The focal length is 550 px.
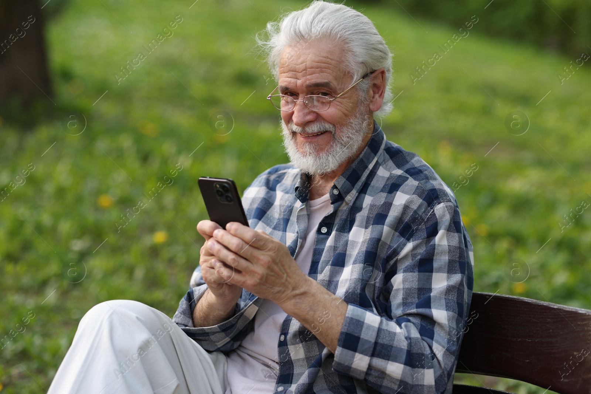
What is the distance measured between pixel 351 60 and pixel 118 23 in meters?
9.81

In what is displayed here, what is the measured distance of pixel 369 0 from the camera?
22.0 meters

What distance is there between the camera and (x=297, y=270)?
5.87 ft

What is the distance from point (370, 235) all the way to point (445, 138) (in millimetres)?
5592

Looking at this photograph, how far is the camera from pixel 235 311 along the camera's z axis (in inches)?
85.4

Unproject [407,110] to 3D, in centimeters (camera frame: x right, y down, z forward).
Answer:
(160, -123, 789)

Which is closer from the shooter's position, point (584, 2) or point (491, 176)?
point (491, 176)

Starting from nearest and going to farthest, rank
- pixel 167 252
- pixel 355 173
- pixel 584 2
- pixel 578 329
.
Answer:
pixel 578 329
pixel 355 173
pixel 167 252
pixel 584 2

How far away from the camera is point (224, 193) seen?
1797mm

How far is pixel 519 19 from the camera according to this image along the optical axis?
1716cm

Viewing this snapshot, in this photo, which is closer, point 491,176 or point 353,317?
point 353,317

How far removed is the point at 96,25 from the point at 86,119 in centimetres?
516

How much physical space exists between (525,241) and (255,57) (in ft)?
9.50

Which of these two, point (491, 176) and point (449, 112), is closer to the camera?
point (491, 176)

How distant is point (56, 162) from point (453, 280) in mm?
4432

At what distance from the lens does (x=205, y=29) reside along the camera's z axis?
1099 centimetres

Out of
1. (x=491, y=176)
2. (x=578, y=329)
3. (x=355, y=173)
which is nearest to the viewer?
(x=578, y=329)

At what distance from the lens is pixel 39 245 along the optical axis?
4.09 meters

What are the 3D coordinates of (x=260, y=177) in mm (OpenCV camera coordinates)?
(-160, -89, 2514)

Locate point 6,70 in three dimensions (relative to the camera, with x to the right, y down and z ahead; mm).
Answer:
(-3213, -1404, 6156)

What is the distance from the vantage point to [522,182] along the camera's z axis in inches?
220

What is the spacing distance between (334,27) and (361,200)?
66cm

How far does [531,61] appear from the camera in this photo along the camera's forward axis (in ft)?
44.5
